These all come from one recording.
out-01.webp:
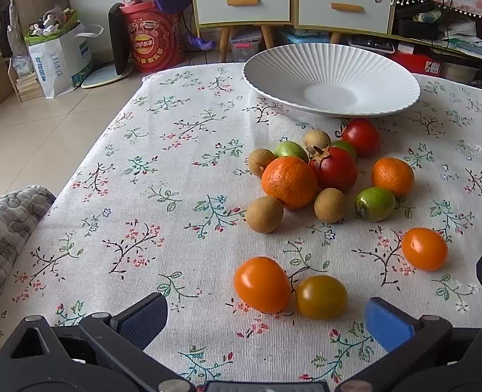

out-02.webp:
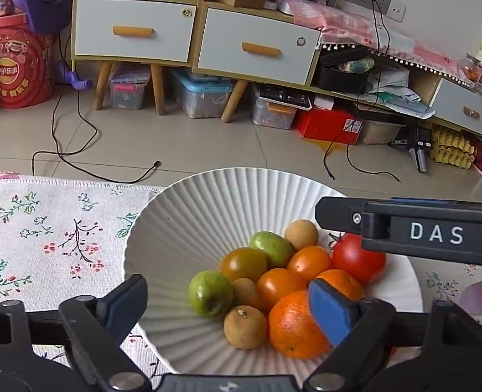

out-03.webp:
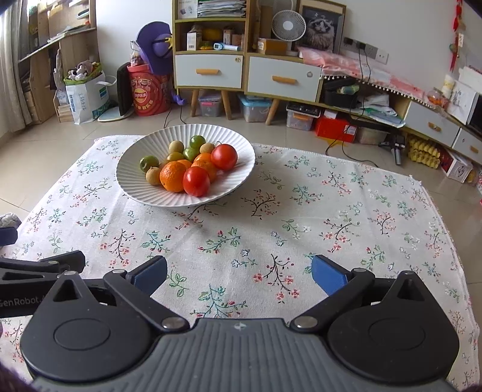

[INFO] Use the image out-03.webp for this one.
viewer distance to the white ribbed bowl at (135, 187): 27.2 centimetres.
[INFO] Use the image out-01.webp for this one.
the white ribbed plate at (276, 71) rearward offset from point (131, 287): 16.1 centimetres.
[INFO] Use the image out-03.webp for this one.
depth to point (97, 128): 114.1 centimetres.
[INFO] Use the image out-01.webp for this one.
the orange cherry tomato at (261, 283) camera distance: 17.1 centimetres.
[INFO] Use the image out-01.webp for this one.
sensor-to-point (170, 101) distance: 38.4 centimetres.
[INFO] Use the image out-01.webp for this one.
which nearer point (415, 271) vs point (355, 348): Point (355, 348).
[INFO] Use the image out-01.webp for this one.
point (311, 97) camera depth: 34.7 centimetres.
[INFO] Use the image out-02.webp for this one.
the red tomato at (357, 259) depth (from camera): 21.8 centimetres.
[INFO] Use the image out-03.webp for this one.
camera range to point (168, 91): 121.2 centimetres.
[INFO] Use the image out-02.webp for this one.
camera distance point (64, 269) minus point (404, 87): -90.1 centimetres.
